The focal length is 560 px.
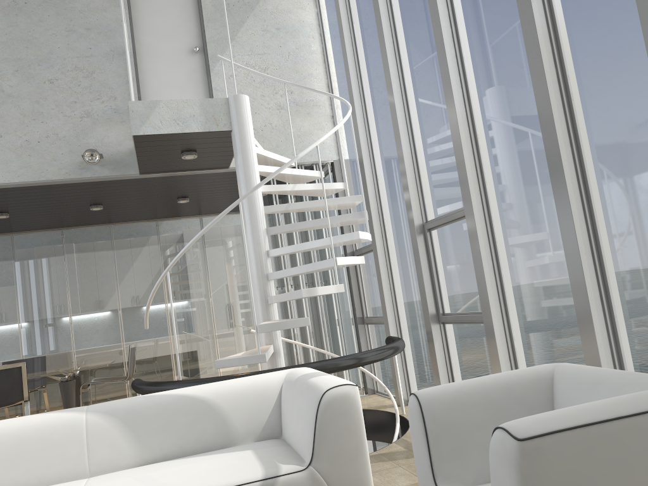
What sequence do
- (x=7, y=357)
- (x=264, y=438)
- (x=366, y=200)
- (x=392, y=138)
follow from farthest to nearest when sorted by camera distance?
(x=7, y=357) > (x=366, y=200) > (x=392, y=138) > (x=264, y=438)

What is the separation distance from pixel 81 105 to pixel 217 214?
3.24 metres

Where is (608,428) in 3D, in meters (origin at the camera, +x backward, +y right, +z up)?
(-1.44, 0.73, -0.48)

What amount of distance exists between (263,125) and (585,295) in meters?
4.33

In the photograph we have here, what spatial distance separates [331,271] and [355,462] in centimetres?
390

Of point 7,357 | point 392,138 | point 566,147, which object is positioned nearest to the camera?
point 566,147

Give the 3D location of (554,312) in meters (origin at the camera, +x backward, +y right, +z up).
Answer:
(-3.28, 1.35, -0.41)

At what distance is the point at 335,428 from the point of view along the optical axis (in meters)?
2.56

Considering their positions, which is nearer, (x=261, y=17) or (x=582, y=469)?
(x=582, y=469)

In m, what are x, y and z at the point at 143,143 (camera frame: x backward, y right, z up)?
(-4.96, -1.60, 0.88)

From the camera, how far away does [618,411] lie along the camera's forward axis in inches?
57.9

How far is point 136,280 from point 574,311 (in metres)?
6.73

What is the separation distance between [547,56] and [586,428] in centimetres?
222

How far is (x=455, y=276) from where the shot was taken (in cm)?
434

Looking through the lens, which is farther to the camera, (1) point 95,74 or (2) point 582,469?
(1) point 95,74

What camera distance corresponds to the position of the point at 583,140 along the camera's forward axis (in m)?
2.92

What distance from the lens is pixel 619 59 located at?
265 cm

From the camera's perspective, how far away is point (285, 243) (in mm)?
6614

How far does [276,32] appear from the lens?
656cm

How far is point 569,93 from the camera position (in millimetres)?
2973

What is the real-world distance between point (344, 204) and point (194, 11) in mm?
3110

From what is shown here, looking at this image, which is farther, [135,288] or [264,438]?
[135,288]

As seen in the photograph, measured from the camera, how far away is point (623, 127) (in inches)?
105
